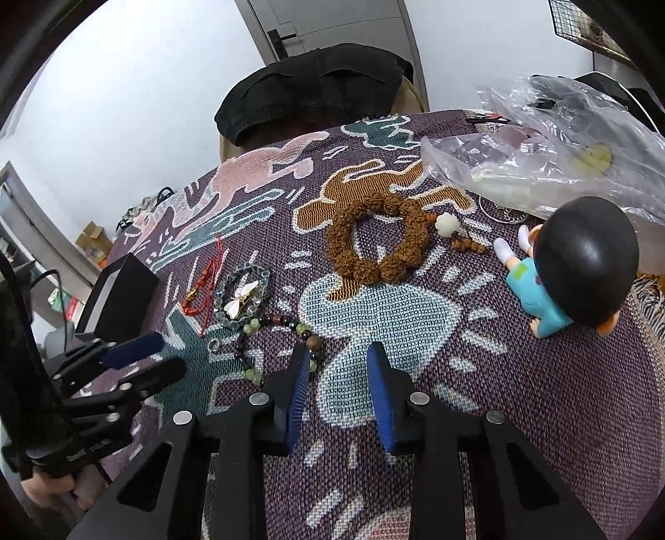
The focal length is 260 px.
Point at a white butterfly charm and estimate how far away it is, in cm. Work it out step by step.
Pixel: (243, 293)
Endpoints: (227, 315), (255, 280)
Size in the image = sqrt((255 - 227)^2 + (315 - 280)^2) = 45 px
Actual size ≈ 3.8 cm
Depth = focal length * actual size / size in the image = 260 * 3.8 / 45 = 22.0 cm
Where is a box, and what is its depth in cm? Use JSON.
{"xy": [119, 300], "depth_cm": 21.8}
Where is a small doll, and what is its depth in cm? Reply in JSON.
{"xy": [548, 282], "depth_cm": 9.3}
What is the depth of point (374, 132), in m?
0.32
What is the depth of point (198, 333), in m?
0.21
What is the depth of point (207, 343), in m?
0.20
